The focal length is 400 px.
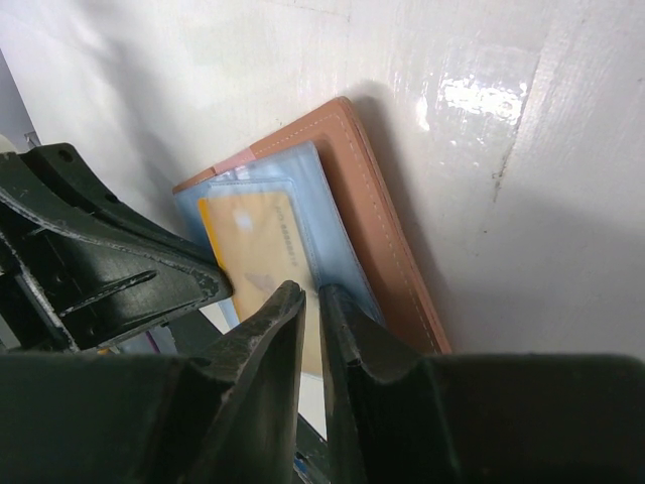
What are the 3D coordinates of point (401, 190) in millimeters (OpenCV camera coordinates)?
(23, -14, 110)

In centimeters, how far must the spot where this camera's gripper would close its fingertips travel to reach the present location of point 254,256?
3.0

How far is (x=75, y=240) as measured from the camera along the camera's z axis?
0.602 feet

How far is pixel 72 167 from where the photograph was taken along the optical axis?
0.20 meters

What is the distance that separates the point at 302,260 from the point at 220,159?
0.07m

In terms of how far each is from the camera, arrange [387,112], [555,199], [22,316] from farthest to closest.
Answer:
[22,316]
[387,112]
[555,199]

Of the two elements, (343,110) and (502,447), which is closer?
(502,447)

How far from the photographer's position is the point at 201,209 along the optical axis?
185 mm

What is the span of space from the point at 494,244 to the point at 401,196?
2.8cm

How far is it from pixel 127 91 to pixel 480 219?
211 mm

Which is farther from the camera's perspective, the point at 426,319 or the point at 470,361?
the point at 426,319

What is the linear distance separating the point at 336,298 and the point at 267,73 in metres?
0.08

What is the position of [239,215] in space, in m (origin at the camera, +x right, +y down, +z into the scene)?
(-0.033, -0.010, 0.160)

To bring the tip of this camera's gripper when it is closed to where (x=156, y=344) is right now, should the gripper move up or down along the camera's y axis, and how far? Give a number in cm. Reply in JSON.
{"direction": "down", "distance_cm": 10.9}

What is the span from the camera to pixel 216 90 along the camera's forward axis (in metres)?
0.16

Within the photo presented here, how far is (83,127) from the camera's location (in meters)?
0.33

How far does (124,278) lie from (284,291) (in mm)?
103

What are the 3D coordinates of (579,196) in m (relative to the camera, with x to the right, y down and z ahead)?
(0.052, -0.009, 0.078)

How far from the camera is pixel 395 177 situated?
0.362 ft

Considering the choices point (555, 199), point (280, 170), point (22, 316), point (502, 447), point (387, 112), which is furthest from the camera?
point (22, 316)

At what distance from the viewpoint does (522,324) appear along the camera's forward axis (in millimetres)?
98

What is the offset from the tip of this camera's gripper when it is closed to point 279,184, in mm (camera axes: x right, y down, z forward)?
(-11, -37, -15)

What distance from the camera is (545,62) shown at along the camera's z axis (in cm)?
7.3

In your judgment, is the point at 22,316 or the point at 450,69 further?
the point at 22,316

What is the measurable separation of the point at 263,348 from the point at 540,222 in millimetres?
65

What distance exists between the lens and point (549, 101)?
75 mm

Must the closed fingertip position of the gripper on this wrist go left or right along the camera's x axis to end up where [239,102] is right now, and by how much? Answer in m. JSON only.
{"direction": "left", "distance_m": 0.028}
